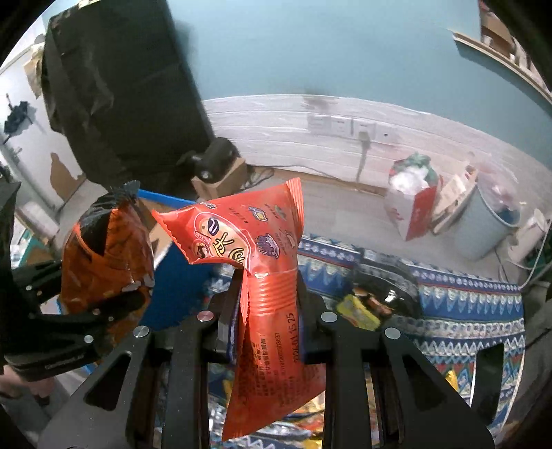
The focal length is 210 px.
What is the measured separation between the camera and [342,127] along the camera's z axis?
692 mm

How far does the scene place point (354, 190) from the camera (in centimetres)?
87.4

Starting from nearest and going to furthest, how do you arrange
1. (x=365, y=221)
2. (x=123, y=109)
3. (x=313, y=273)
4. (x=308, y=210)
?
(x=313, y=273)
(x=123, y=109)
(x=365, y=221)
(x=308, y=210)

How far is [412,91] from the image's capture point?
0.456 meters

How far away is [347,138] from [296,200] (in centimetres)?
72.9

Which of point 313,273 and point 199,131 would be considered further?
point 199,131

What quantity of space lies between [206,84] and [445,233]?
119.2 cm

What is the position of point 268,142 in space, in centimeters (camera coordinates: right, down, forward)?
(0.6, -36.1, 90.4)

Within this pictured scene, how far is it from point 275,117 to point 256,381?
0.864 meters

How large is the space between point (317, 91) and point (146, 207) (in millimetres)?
646

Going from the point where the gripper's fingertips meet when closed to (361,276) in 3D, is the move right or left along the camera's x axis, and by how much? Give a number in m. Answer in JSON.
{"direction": "right", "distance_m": 0.111}

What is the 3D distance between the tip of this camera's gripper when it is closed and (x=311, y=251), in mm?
207

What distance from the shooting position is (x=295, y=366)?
0.078m

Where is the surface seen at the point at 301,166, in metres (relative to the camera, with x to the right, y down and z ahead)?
(0.154, -0.257, 0.938)

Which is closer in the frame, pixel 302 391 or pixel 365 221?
pixel 302 391

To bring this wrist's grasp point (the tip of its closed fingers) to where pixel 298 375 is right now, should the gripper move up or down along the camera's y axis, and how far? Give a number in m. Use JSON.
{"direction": "down", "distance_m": 0.032}

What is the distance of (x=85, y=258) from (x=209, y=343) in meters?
0.113

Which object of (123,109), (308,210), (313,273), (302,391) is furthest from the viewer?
(308,210)

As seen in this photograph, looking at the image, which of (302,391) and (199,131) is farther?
(199,131)

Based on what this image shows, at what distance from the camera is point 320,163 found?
0.875 m

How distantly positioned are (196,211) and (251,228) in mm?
30

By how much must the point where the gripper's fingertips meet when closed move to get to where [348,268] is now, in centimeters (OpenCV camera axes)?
(12.2, 3.1, 17.0)

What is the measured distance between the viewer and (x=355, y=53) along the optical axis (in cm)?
45.2

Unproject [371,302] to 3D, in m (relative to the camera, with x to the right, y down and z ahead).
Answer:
(0.139, 0.105, 0.246)

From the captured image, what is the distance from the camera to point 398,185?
1.812 feet

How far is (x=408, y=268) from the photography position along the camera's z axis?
0.793 ft

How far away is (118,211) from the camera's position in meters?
0.099
